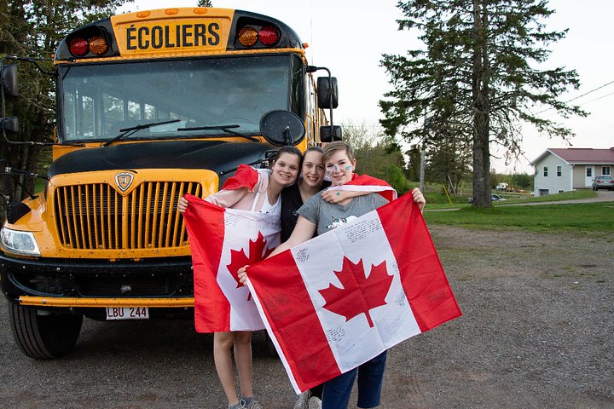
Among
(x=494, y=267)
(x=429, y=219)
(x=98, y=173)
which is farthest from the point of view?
(x=429, y=219)

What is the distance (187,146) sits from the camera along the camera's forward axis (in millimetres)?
5302

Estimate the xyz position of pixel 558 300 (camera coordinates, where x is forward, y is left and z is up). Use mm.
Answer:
(7774, -2986, -1138)

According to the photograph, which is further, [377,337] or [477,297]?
[477,297]

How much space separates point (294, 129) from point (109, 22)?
2.16 metres

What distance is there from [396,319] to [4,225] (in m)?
3.10

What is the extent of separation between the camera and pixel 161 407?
14.5 feet

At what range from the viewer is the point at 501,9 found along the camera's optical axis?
1071 inches

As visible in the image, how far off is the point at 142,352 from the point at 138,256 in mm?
1683

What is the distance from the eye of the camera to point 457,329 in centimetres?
648

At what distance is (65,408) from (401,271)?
2.44 meters

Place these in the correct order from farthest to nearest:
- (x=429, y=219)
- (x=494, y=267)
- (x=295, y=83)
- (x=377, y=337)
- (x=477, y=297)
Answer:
(x=429, y=219) → (x=494, y=267) → (x=477, y=297) → (x=295, y=83) → (x=377, y=337)

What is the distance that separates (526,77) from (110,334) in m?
24.0

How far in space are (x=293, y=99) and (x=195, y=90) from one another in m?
0.87

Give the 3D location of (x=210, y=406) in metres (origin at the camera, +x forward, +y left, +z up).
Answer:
(4.42, 0.65, -1.35)

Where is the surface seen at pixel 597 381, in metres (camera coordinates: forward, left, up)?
(4.75, -2.10, -1.28)

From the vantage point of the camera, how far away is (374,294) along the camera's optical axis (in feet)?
12.4

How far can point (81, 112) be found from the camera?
5852mm

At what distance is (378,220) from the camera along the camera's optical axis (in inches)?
148

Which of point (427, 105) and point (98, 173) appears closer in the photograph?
point (98, 173)

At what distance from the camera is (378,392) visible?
3.85 meters

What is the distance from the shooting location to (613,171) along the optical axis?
64.9 m

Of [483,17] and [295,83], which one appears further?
[483,17]
